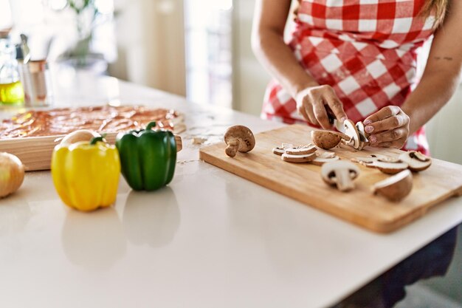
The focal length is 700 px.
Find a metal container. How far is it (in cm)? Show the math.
Position in the image: (36, 83)
Endpoints: (32, 60), (40, 105)
Size in the image = √((40 − 32)² + (105 − 60)²) = 46 px
Real size ≈ 10.3 cm
Depth = focal length × real size / size in the image = 700 × 10.3 / 46 = 156.7 cm
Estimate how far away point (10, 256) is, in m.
0.84
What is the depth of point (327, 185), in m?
0.95
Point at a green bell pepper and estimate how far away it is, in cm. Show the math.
Position in the image: (147, 157)
Endpoints: (142, 129), (152, 190)
Size in the image = √((152 − 142)² + (190 − 129)²) = 62 px
Real size ≈ 8.5 cm
Depth = focal length × real size / size in the image = 700 × 8.5 / 62 = 96.0 cm
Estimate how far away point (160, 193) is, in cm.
100.0
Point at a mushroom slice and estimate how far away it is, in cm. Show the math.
Position in the image: (395, 186)
Endpoints: (374, 193), (412, 179)
Size in the image = √((412 − 374)² + (193 − 179)²) = 40 px
Real size ≈ 5.1 cm
Depth = focal length × real size / size in the image = 700 × 5.1 / 40 = 89.2 cm
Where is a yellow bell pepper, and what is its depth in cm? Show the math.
Position in the image: (86, 173)
Endpoints: (71, 144), (103, 207)
Size in the image = √((103 − 71)² + (207 − 144)²) = 71 px
Real size ≈ 9.2 cm
Depth = focal length × real size / size in the image = 700 × 9.2 / 71 = 90.7 cm
